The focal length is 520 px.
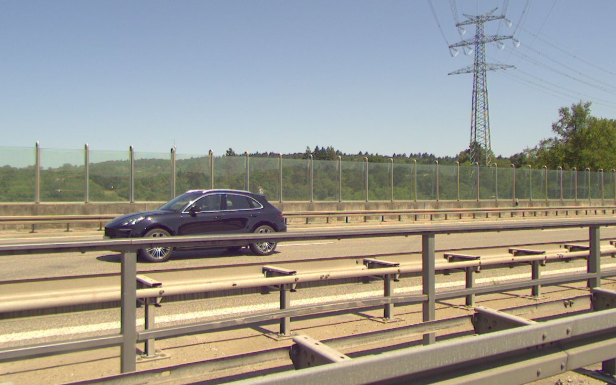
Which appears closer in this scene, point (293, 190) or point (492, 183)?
point (293, 190)

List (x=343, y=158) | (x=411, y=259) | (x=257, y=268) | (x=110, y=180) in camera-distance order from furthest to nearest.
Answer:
1. (x=343, y=158)
2. (x=110, y=180)
3. (x=257, y=268)
4. (x=411, y=259)

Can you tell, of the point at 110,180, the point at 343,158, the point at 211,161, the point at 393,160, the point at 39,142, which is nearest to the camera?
the point at 39,142

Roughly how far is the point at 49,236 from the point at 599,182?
44.3 metres

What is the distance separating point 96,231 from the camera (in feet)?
67.1

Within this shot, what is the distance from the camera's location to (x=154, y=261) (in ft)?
36.8

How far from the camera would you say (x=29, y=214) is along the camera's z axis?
19619 mm

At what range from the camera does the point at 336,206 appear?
28.4 metres

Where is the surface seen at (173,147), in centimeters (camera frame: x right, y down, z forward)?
(-648, -210, 2462)

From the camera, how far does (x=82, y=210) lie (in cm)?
2188

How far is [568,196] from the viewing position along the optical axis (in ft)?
144

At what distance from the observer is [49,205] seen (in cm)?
2107

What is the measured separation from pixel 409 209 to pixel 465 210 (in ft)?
21.9

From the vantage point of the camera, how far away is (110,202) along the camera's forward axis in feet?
74.1

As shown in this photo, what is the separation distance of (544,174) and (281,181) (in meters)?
24.0

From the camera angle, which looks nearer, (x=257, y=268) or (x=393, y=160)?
(x=257, y=268)

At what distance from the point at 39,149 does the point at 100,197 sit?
10.4ft

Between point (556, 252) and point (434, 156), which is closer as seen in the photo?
point (556, 252)

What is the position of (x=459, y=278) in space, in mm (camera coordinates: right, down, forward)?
(2528, 1393, 9123)

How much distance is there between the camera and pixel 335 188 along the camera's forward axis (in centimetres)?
3025

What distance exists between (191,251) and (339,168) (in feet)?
59.0

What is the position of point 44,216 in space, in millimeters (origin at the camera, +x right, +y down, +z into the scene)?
(-10463, 907, 20027)

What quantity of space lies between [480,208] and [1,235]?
28.4 meters
